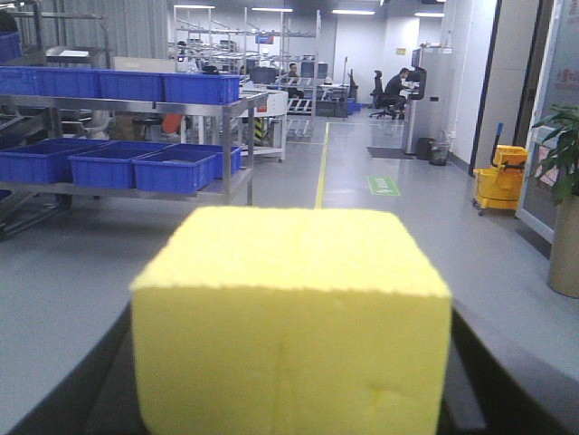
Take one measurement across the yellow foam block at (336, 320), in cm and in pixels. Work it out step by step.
True span ≈ 4.9 cm
Endpoints: (131, 320), (450, 320)
Span in the image = 450 - 131 = 319 px
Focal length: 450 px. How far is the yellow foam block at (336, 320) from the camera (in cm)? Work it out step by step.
Depth = focal length × true span / span in the image = 450 × 4.9 / 319 = 6.9 cm
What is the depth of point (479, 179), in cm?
351.8
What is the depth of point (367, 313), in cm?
6.8
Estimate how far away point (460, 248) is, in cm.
280.7
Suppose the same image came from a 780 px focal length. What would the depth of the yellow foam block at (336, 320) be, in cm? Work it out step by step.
Depth = focal length × true span / span in the image = 780 × 4.9 / 319 = 12.0 cm
